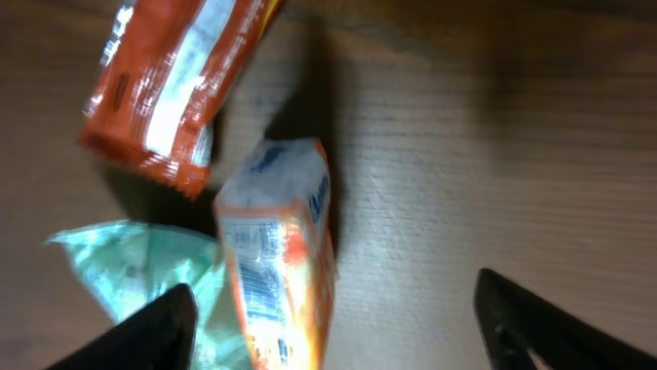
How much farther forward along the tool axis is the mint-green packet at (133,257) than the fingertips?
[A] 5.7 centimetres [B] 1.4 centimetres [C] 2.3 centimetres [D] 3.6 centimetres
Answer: D
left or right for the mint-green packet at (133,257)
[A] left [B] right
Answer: A
